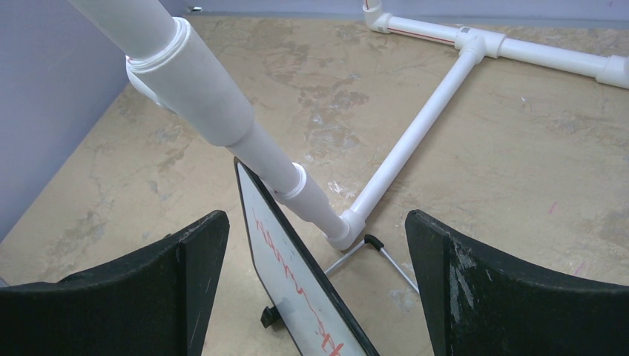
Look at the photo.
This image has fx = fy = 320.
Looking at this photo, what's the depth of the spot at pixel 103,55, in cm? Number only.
72.4
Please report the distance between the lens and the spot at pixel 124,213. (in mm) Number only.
567
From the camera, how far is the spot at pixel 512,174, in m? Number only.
0.395
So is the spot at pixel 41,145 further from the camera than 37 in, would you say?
no
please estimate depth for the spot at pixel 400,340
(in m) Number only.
0.351
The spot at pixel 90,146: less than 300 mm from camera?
no
